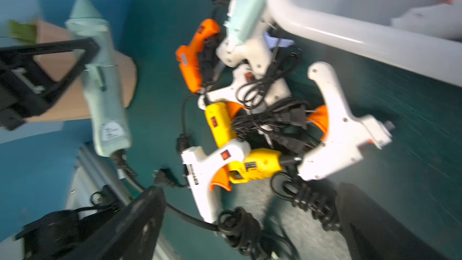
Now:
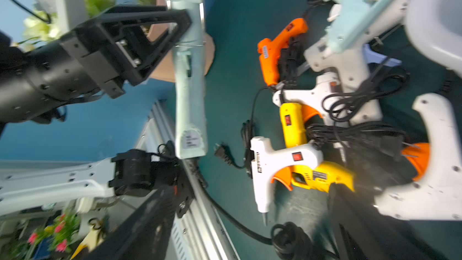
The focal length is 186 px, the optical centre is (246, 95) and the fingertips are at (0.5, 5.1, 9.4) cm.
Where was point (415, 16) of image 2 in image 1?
out of view
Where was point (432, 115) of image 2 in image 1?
[322, 80]
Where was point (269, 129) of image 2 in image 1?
[203, 136]
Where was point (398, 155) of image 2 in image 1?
[304, 123]
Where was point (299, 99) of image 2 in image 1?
[222, 98]
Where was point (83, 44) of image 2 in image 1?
out of view
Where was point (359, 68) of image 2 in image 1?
[263, 55]
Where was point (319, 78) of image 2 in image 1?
[235, 73]
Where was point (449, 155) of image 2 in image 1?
[339, 110]
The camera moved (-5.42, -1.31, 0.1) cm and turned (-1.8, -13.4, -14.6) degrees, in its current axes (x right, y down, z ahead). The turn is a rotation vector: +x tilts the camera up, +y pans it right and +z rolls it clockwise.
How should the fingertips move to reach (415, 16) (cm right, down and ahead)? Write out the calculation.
In image 1: out of view, so can't triangulate
Depth ≈ 14.4 cm
Right of the camera ≈ 13.2 cm
Down from the camera ≈ -5.7 cm
From the fingertips = (right, down, depth) - fingertips = (13.2, -5.7, 14.4) - (0.5, 5.1, 9.4) = (12.7, -10.8, 5.0) cm
If I closed now, would that point be between the fingertips? no
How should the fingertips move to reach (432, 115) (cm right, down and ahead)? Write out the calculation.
In image 1: (322, 80)
Lens distortion: small
Corrected for the turn = (322, 80) rotated by (1.8, 13.4, 14.6) degrees = (381, 100)
Parallax in x = 381 - 432 = -51 px
Pixels from centre = 381 - 246 = 135 px
Depth = (focal length × move right - pixels from centre × move ahead) / parallax = (186 × (-5.42) - 135 × 0.1) / (-51) = (-1008.12 - 13.5) / (-51) = -1021.62 / (-51) = 20.0 cm
Right of the camera ≈ 20.2 cm
Down from the camera ≈ 2.0 cm
From the fingertips = (right, down, depth) - fingertips = (20.2, 2.0, 20.0) - (0.5, 5.1, 9.4) = (19.7, -3.1, 10.6) cm
If I closed now, would that point be between the fingertips? no
